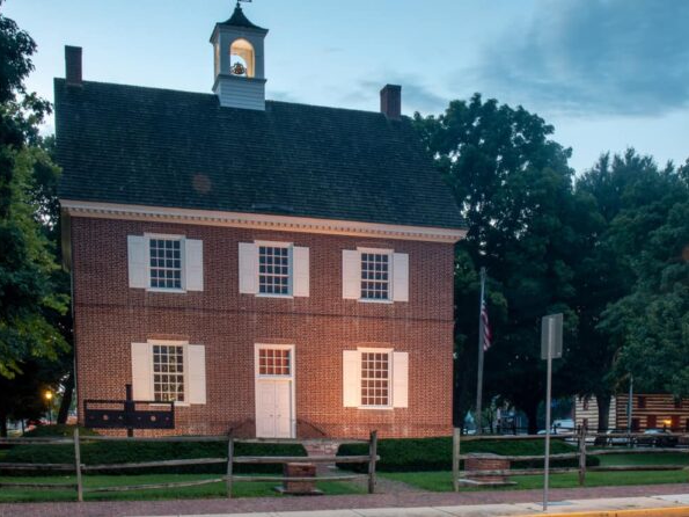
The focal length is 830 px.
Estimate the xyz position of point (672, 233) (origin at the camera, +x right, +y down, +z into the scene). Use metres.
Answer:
(12.32, -0.94, 31.21)

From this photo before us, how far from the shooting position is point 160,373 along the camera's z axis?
25.4 metres

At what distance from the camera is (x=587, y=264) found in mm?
38852

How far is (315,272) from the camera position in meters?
27.2

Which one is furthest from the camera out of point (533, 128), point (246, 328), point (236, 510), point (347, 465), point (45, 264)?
point (533, 128)

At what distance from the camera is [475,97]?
135 feet

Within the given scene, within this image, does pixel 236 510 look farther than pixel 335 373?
No

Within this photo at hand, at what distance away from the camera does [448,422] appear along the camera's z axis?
92.8 ft

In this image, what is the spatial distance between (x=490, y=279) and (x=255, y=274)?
1453 centimetres

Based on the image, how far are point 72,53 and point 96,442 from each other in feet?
49.6

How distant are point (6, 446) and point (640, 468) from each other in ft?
76.4

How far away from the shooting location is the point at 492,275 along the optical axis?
131ft

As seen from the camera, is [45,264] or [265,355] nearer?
[265,355]

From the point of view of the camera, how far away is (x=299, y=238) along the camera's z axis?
27.1m

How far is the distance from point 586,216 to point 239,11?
1877 cm

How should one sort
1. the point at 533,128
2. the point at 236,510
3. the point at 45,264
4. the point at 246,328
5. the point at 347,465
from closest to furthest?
1. the point at 236,510
2. the point at 347,465
3. the point at 246,328
4. the point at 45,264
5. the point at 533,128

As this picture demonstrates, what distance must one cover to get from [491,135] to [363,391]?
59.3 feet

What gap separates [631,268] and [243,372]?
18.8 meters

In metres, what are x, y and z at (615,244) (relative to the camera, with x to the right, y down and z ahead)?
(11.75, -0.63, 36.01)

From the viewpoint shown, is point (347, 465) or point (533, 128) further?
point (533, 128)

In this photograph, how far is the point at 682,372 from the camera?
28.9 meters

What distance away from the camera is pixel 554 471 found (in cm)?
1744

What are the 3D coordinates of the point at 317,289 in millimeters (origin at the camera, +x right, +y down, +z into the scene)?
(-873, 1005, 27187)
